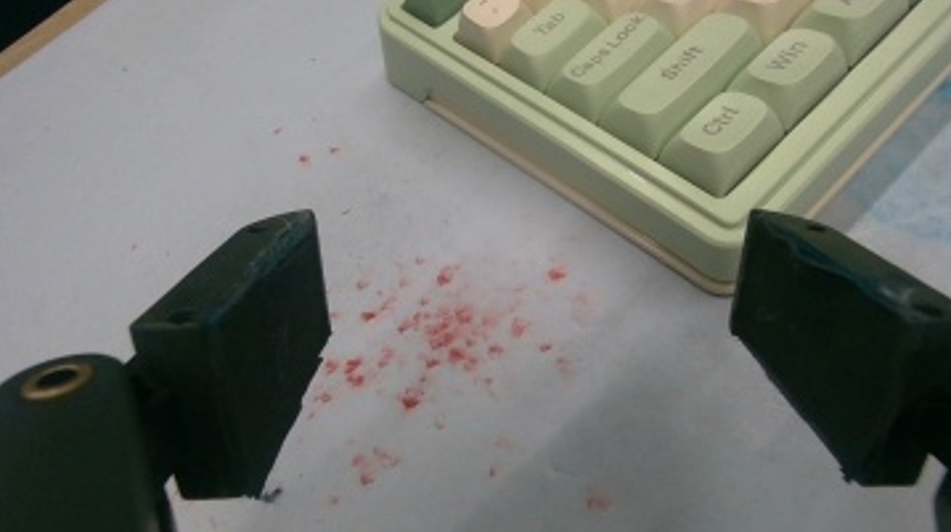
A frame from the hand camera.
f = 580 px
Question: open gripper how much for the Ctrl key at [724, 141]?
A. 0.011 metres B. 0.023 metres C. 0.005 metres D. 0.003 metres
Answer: B. 0.023 metres

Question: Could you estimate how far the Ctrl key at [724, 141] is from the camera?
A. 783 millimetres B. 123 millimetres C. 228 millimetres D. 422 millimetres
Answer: B. 123 millimetres

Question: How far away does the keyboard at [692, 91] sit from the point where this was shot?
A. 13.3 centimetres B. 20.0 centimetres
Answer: A. 13.3 centimetres

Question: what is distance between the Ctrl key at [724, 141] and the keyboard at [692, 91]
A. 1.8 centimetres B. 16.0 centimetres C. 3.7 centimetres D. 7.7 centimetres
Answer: A. 1.8 centimetres

